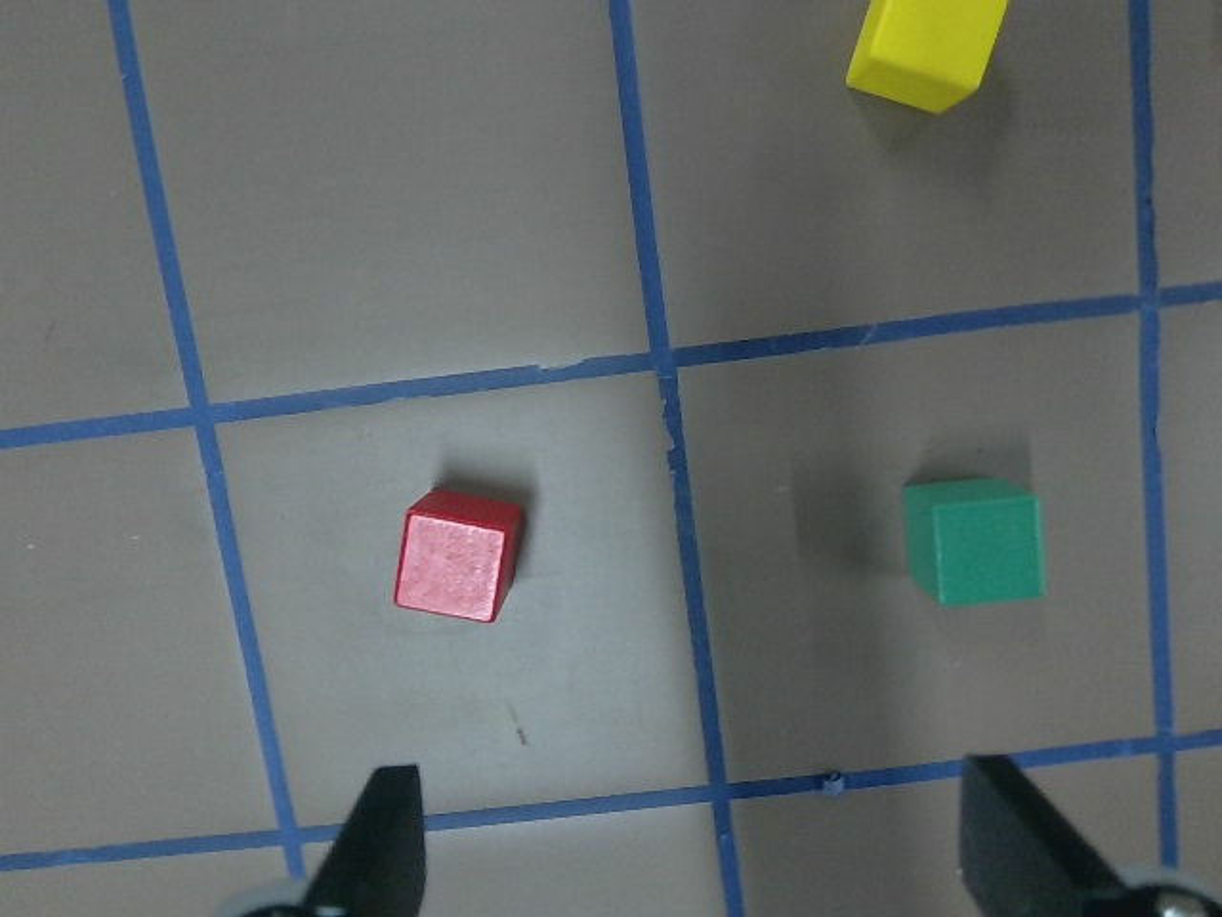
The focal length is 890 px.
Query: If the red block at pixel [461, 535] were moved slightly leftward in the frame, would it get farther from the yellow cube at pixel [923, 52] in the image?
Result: yes
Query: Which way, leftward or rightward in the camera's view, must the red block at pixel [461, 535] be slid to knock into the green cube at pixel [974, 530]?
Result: rightward
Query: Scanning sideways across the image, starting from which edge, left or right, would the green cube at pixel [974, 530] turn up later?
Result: left
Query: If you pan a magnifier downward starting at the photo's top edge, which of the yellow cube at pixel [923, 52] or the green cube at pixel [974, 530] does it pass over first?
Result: the yellow cube
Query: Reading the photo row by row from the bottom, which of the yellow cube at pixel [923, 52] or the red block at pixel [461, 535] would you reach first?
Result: the red block
